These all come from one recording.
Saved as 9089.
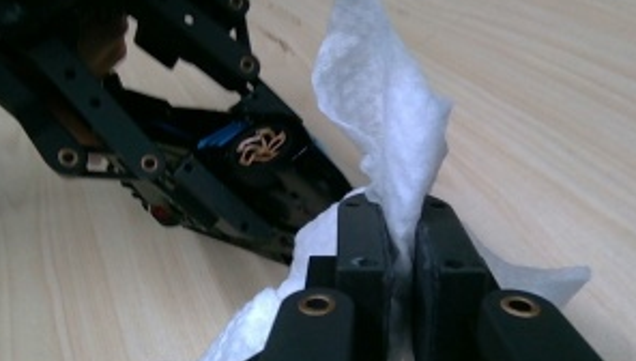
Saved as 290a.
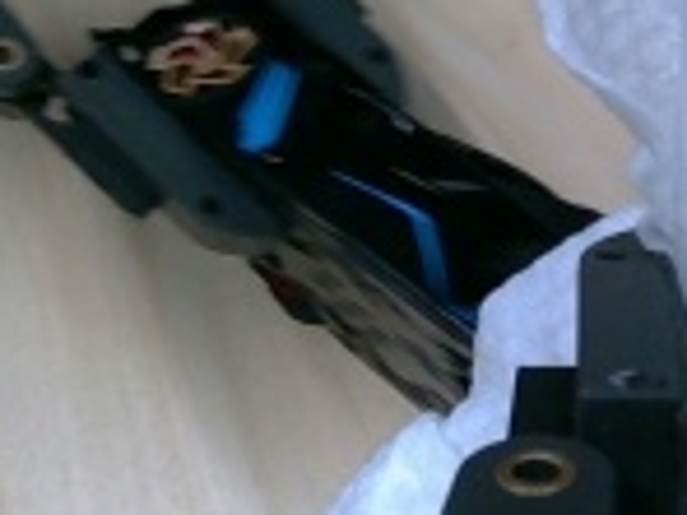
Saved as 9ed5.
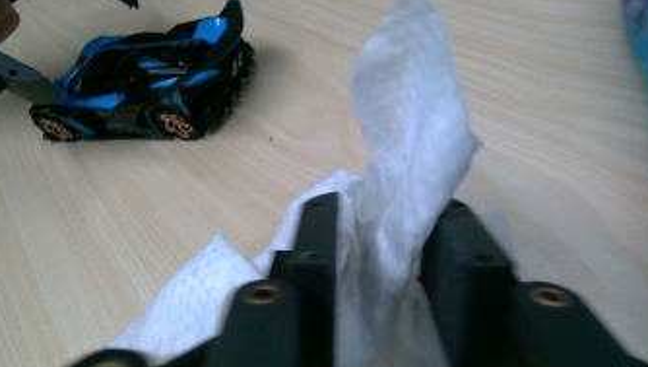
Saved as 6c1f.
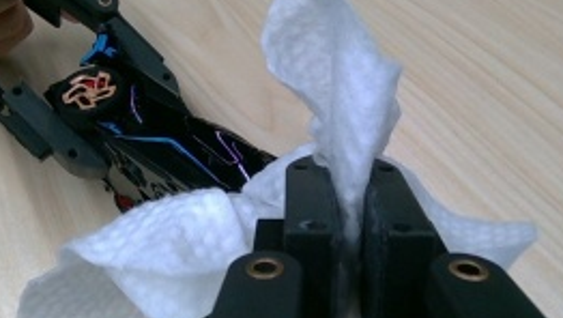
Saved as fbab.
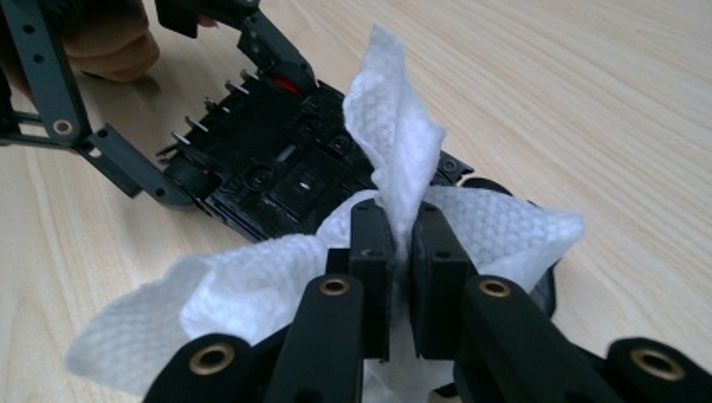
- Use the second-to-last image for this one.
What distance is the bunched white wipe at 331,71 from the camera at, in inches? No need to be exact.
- Close to 4 inches.
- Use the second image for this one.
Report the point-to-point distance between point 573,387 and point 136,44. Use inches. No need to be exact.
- Just about 4 inches.
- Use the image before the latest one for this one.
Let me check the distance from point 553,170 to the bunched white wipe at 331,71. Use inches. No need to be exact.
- They're about 6 inches apart.
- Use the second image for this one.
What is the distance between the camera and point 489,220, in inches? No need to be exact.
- About 6 inches.
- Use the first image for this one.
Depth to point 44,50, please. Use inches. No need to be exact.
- Close to 5 inches.
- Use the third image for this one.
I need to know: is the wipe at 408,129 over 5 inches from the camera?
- no
